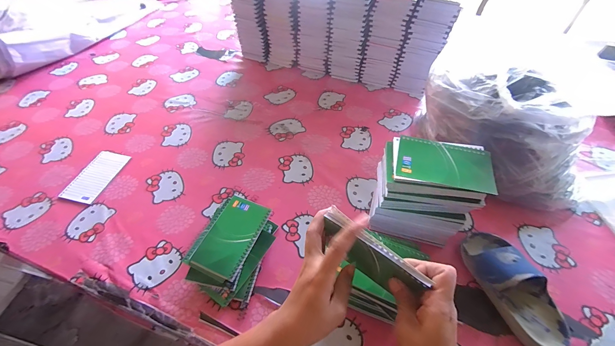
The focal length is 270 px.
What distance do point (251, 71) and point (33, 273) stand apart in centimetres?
114.0

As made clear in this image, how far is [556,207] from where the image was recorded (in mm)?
508

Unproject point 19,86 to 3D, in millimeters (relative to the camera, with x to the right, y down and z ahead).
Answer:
(-876, -263, 830)

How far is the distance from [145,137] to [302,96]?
0.413 metres

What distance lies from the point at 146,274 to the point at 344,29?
69.6 centimetres

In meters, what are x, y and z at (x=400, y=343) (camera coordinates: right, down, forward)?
(0.092, 0.168, 0.269)

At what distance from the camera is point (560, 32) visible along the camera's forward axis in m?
1.374

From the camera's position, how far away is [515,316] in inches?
15.37

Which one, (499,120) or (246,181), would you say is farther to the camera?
(246,181)

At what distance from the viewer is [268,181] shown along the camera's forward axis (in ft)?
1.903

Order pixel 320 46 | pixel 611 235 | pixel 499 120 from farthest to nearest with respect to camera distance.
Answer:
1. pixel 320 46
2. pixel 611 235
3. pixel 499 120

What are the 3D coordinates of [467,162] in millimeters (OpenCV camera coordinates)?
(227, -15, 388)

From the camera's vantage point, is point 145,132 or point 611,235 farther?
point 145,132

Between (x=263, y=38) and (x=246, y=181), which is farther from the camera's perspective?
(x=263, y=38)

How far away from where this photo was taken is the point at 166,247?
19.37 inches

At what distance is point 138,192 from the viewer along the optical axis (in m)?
0.569

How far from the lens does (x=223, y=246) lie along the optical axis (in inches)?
17.60

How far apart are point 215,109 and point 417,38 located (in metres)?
0.542

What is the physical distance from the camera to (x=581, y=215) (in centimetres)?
51.7

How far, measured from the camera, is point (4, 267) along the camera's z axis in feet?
3.047

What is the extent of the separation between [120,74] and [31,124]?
0.266m

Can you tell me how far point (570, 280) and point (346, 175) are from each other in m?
0.402

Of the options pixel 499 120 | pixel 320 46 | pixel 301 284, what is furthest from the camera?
pixel 320 46
